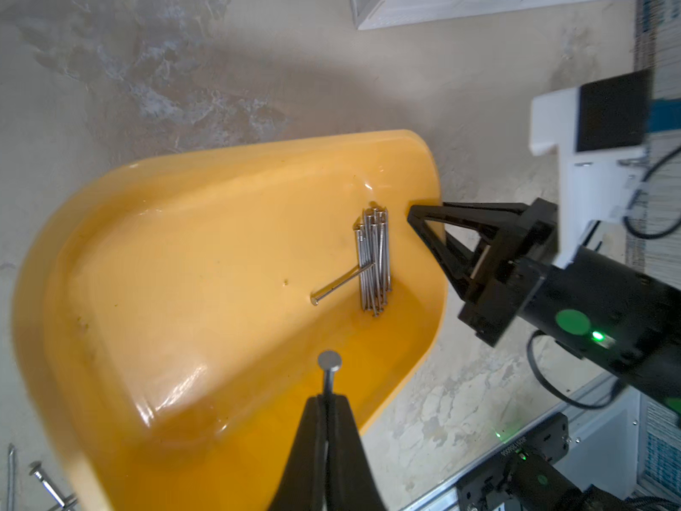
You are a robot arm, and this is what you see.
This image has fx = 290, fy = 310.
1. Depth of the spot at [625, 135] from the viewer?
I'd estimate 5.4 inches.
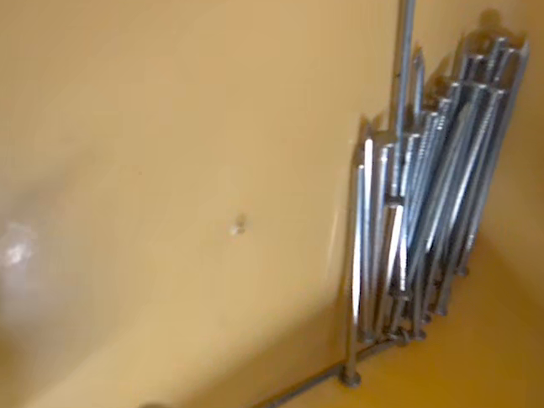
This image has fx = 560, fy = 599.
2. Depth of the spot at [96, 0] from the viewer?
I'd estimate 3.8 inches.
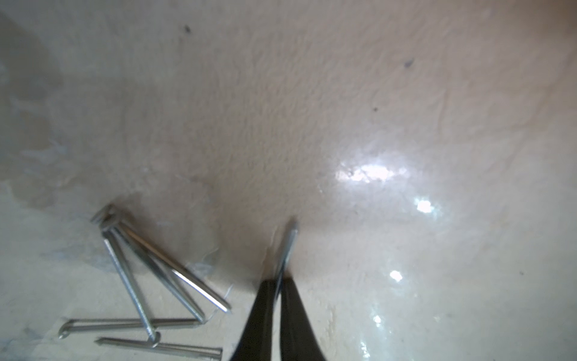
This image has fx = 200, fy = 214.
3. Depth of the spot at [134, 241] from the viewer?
I'd estimate 2.8 inches.
